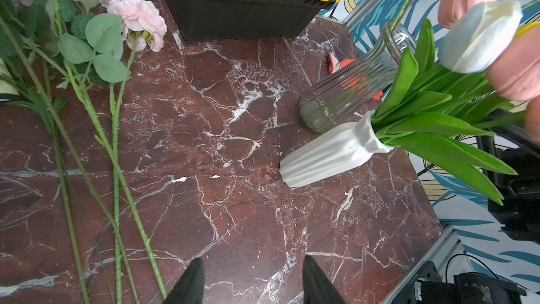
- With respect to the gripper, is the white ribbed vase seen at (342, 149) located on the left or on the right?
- Right, I think.
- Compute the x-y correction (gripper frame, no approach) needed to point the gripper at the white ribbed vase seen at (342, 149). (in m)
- Move the gripper 0.120 m right and 0.040 m down.
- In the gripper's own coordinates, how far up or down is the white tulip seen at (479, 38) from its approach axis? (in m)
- The up/down offset of the white tulip seen at (479, 38) from the tool axis, in gripper coordinates, is 0.086 m up.
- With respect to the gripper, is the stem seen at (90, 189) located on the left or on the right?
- Left, I think.
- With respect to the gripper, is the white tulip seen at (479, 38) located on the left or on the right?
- Right, I think.
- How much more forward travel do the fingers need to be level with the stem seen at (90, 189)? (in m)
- Looks like 0.121 m.
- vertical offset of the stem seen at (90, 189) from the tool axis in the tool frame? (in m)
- For the arm to point straight at the stem seen at (90, 189), its up/down shift in gripper coordinates is 0.054 m down.
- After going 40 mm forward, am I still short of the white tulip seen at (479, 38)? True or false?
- True.
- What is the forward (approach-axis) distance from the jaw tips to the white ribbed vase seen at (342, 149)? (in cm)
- Something like 18.3 cm.
